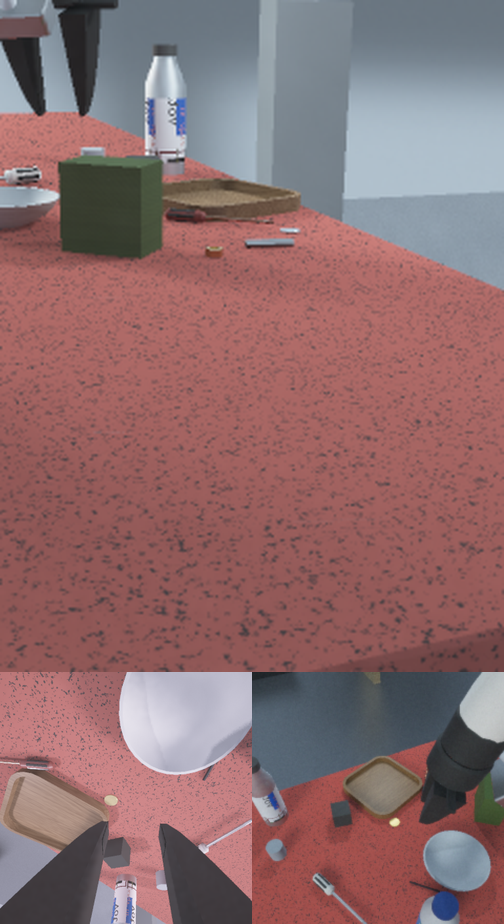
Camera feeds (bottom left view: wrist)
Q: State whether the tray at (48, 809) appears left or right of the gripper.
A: Left for the tray at (48, 809).
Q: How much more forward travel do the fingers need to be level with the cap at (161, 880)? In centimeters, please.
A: 13.0 centimeters.
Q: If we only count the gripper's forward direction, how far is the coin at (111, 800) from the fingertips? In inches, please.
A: Around 4.1 inches forward.
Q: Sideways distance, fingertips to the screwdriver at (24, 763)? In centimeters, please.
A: Should be 13.2 centimeters to the left.
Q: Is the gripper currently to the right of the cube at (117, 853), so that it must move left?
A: Yes
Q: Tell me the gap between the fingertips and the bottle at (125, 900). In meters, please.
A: I estimate 0.272 meters.
